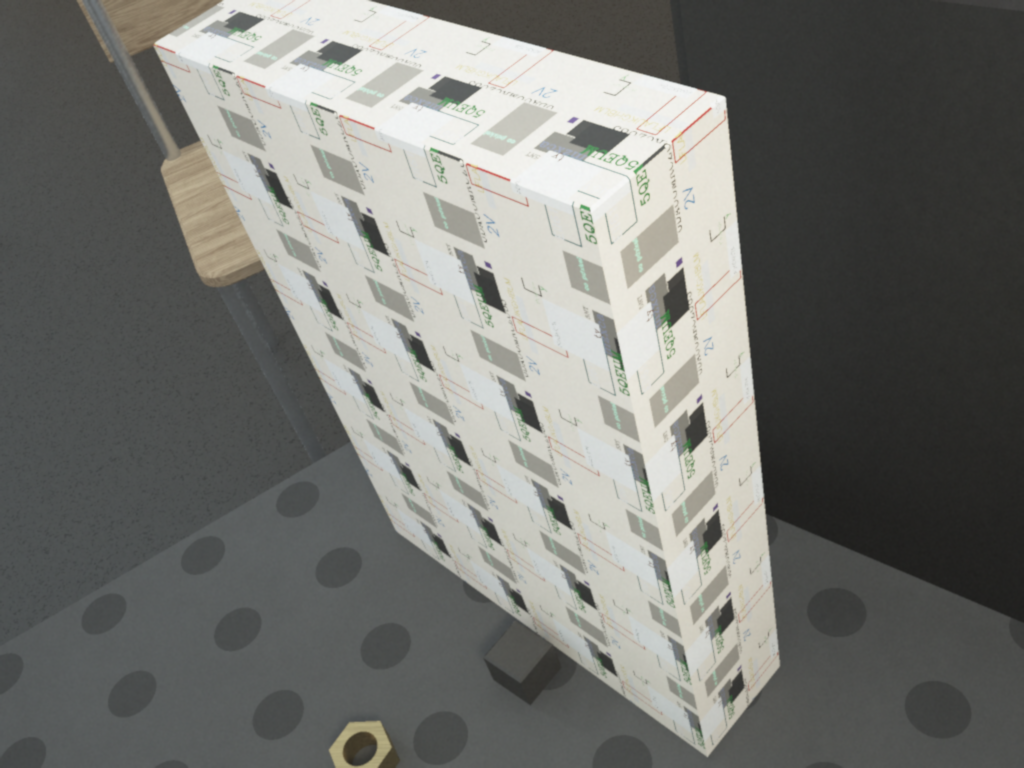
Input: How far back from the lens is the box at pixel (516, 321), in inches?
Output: 12.6 inches
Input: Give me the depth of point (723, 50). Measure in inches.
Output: 14.1 inches
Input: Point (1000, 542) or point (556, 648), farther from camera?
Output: point (556, 648)
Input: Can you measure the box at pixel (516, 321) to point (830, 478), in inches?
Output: 8.8 inches
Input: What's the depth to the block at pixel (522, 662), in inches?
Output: 19.0 inches
